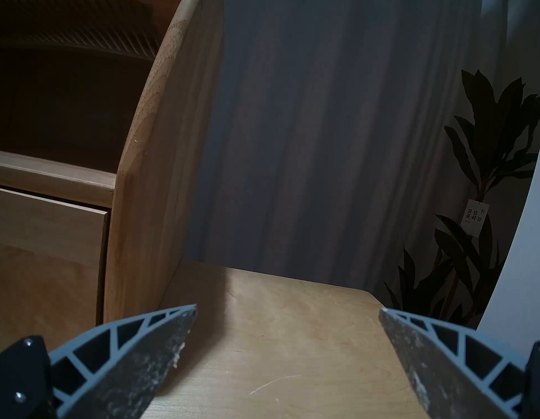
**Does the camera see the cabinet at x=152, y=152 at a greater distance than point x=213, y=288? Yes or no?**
no

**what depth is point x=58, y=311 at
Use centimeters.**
17.9 cm

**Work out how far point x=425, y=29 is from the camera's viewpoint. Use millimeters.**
1052 mm

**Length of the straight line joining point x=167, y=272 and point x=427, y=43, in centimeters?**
134.4 cm

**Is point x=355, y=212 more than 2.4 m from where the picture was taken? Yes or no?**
no

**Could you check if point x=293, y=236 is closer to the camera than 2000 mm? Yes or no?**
yes

